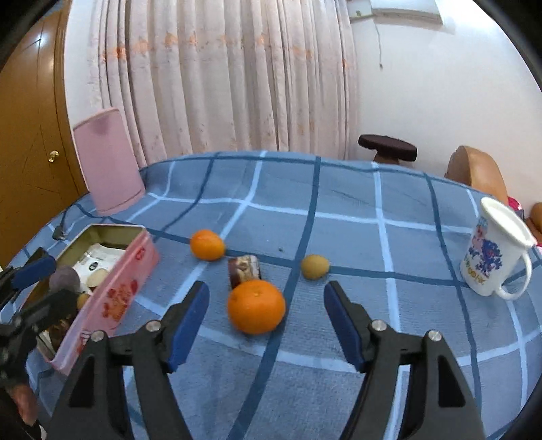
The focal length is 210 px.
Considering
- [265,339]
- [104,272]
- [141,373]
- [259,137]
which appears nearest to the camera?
[141,373]

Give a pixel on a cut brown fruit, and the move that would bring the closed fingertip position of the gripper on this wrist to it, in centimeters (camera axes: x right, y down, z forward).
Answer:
(245,270), offset (-1.9, -0.2, 5.4)

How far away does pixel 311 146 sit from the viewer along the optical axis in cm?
174.3

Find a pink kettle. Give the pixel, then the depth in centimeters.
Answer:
(108, 162), 32.4 centimeters

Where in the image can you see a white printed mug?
[496, 254]

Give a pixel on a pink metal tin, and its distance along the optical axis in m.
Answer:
(112, 298), 0.159 m

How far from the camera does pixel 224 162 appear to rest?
38.9 centimetres

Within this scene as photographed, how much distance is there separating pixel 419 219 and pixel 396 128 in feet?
7.486

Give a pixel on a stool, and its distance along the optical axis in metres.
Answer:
[388,149], 1.529 metres

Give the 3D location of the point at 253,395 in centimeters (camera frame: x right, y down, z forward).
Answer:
(-0.8, 12.0, 11.7)

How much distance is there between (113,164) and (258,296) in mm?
408

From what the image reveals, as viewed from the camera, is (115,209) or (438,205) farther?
(115,209)

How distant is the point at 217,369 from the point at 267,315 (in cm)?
6.2

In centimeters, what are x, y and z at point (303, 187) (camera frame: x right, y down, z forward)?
(6.3, -7.4, 33.1)

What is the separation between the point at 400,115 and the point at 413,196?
2.249 meters

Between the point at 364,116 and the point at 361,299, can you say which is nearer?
the point at 361,299

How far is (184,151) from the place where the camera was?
102.2cm

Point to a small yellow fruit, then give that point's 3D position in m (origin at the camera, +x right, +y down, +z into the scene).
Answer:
[315,266], at (0.050, 0.034, 0.198)

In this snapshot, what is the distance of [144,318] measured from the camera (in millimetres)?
172

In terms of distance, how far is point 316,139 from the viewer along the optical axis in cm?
176.0

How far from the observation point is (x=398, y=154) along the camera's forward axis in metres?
1.512

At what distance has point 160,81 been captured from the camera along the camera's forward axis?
0.779 metres

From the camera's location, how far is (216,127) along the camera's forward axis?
1131 mm
